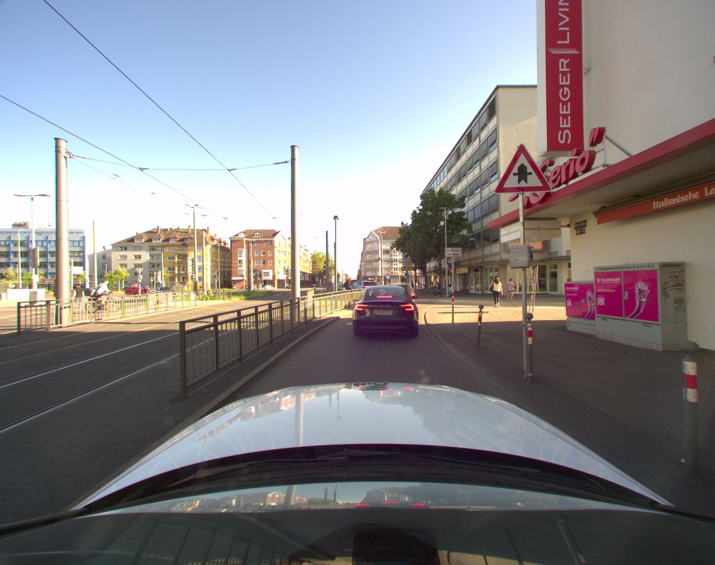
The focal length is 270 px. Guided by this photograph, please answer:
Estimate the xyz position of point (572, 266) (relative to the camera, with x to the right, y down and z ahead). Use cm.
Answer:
(619, -41, 787)

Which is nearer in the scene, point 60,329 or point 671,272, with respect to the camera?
point 671,272

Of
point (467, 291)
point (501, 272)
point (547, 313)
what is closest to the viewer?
point (547, 313)

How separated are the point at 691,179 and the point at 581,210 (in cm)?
242

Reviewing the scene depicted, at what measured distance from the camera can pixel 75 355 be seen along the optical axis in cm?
546

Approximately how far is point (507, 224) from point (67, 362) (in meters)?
11.7

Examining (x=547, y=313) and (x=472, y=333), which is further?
(x=547, y=313)

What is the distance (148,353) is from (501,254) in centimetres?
2689

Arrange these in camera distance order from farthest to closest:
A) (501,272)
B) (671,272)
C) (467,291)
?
(467,291) > (501,272) > (671,272)

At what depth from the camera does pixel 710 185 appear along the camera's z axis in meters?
4.49

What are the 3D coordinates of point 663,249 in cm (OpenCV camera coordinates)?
(627, -64, 556)

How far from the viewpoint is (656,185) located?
5427 millimetres

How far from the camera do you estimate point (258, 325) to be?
542 centimetres

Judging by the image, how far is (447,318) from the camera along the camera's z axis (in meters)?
10.7

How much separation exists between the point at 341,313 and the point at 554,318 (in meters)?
8.30

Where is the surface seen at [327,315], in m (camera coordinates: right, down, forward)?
(-1.47, 1.43, 11.19)

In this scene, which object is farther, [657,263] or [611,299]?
[611,299]

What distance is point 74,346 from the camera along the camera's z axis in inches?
256

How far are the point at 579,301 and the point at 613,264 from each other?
4.94 ft

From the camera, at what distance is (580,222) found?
754 cm

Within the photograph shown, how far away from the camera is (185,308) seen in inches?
615

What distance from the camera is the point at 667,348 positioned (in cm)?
521

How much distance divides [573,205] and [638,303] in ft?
8.90
